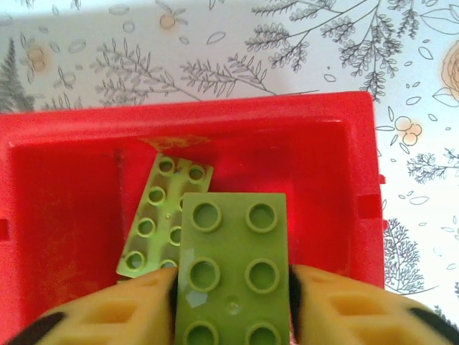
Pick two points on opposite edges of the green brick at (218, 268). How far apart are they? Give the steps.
True size ≈ 3.1 cm
Edges: (178, 268), (287, 268)
Apparent size = 287 − 178 = 109 px
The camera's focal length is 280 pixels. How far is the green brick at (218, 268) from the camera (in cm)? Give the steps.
Depth = focal length × true size ÷ apparent size = 280 × 3.1 ÷ 109 = 8.0 cm
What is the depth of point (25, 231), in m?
0.086
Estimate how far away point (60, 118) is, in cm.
8.2
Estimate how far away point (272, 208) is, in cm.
8.2
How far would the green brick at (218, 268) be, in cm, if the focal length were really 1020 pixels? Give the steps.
Depth = focal length × true size ÷ apparent size = 1020 × 3.1 ÷ 109 = 29.0 cm
